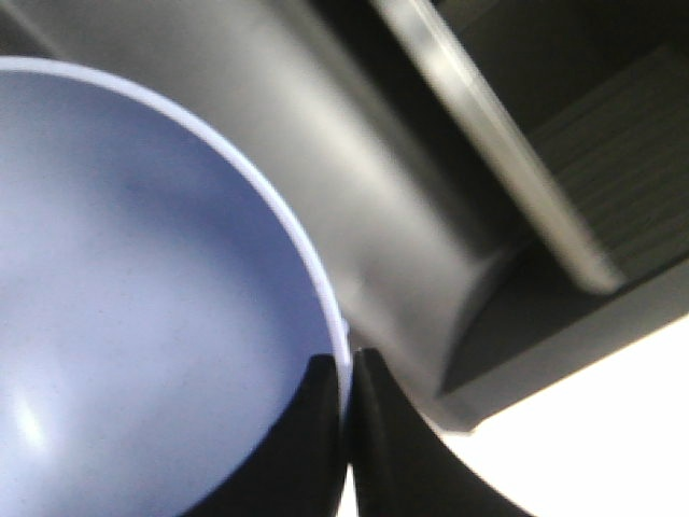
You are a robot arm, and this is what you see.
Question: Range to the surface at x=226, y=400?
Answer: 17.6 centimeters from the camera.

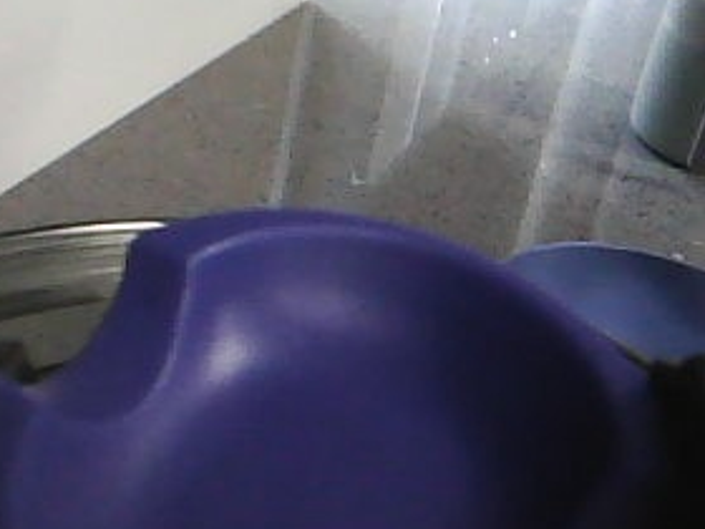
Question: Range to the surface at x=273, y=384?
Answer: 10.9 centimeters from the camera.

